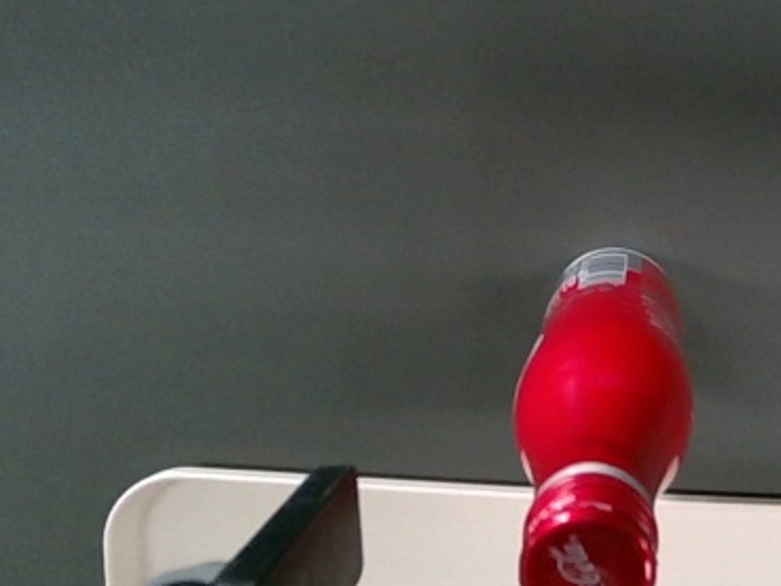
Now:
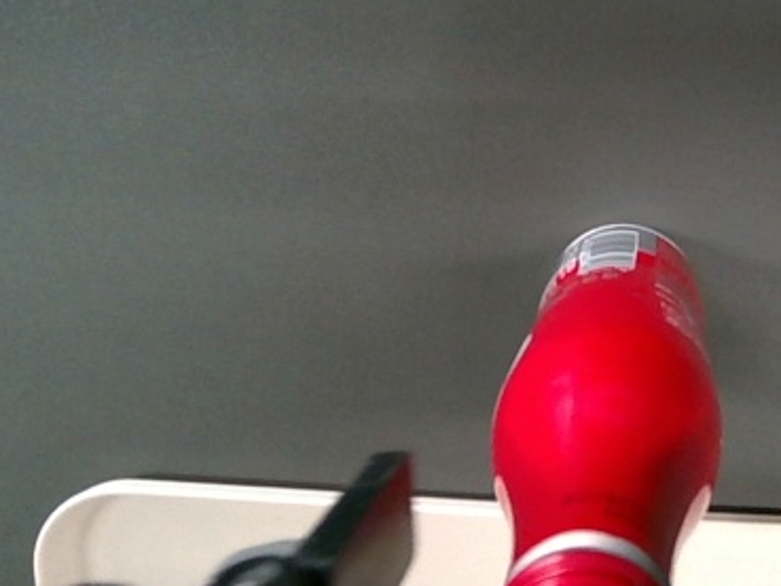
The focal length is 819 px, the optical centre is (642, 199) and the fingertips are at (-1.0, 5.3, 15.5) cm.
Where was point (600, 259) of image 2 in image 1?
[596, 276]
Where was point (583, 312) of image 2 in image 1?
[582, 318]
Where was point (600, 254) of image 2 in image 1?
[596, 272]
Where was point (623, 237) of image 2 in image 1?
[615, 259]
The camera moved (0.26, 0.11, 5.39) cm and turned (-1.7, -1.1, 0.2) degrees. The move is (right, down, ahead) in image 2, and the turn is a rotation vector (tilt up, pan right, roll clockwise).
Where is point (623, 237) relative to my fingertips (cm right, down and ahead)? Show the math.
Same point in image 1: (615, 259)
Lens distortion: small
With the camera's turn undone = (615, 259) rotated by (1.7, 1.1, -0.2) degrees = (631, 235)
Parallax in x = 631 - 623 = 8 px, too small to triangulate
Estimated depth: about 26.7 cm
Right of the camera = (x - centre x) * depth / focal length = (623 - 642) * 26.7 / 819 = -0.6 cm
Down from the camera = (y - centre y) * depth / focal length = (237 - 199) * 26.7 / 819 = 1.2 cm
From the fingertips = (right, down, depth) - fingertips = (-0.6, 1.2, 26.7) - (-1.0, 5.3, 15.5) = (0.4, -4.1, 11.2) cm
Is that point where the fingertips would close? no
